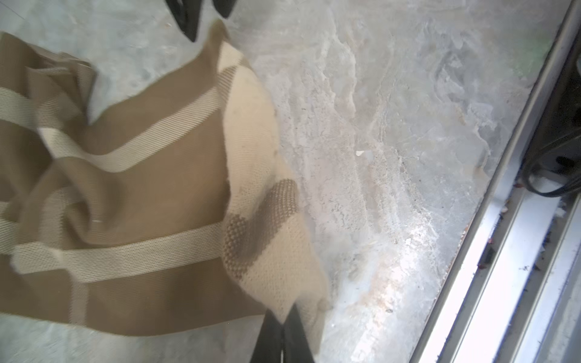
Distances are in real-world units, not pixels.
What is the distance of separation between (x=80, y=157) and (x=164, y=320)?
0.185m

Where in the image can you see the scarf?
[277, 276]

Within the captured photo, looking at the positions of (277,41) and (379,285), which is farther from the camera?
(277,41)

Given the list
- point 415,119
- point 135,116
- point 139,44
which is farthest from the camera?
point 139,44

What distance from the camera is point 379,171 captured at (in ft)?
0.577

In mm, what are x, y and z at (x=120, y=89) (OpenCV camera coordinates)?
(-203, -114, 252)

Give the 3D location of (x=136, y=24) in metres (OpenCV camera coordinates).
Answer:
(-0.196, -0.204, 0.270)

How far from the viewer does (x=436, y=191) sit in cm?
16.5

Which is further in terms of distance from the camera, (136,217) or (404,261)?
(136,217)

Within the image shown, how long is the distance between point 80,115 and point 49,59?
0.306 ft

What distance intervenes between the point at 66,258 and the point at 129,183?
8.9 centimetres

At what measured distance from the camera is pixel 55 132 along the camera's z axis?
0.217 m

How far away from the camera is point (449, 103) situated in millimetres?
177

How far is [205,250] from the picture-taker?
0.625ft

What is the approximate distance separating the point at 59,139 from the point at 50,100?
0.151 feet

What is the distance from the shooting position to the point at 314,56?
0.690ft

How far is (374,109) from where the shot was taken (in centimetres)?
18.8

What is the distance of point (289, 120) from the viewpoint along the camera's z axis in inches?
7.92
